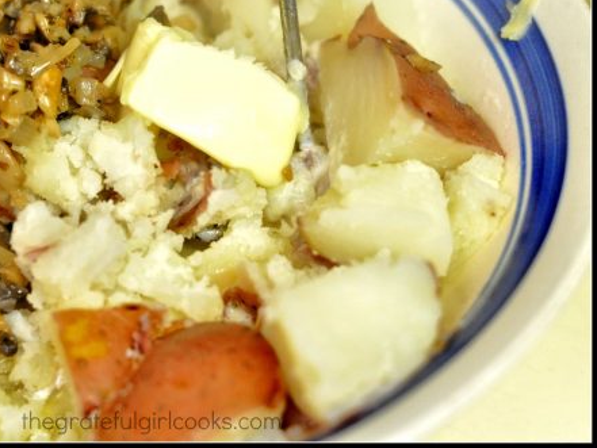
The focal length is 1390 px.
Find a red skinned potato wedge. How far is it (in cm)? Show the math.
Pixel: (198, 386)
Endpoints: (100, 420), (276, 359)
Apparent span = √((276 - 100)² + (420 - 359)²) = 186 px
Real span ≈ 3.8 cm
Distance from the camera = focal length × real span / apparent span = 1390 × 3.8 / 186 = 28.4 cm
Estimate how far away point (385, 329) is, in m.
0.28
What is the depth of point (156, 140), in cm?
33.6
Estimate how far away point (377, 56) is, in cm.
32.8
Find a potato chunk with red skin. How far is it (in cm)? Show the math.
Pixel: (427, 87)
Endpoints: (359, 18), (501, 154)
Apparent span = √((501 - 359)² + (154 - 18)²) = 197 px
Real span ≈ 4.7 cm
Distance from the camera = focal length × real span / apparent span = 1390 × 4.7 / 197 = 33.2 cm
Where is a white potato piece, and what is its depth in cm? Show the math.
Pixel: (352, 333)
Endpoints: (283, 375), (435, 280)
Apparent span = √((435 - 283)² + (375 - 280)²) = 179 px
Real span ≈ 3.6 cm
Distance from the camera = focal length × real span / apparent span = 1390 × 3.6 / 179 = 28.0 cm
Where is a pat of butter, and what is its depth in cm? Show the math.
Pixel: (210, 99)
Endpoints: (126, 50), (293, 148)
Apparent span = √((293 - 126)² + (148 - 50)²) = 194 px
Real span ≈ 4.5 cm
Distance from the camera = focal length × real span / apparent span = 1390 × 4.5 / 194 = 32.2 cm
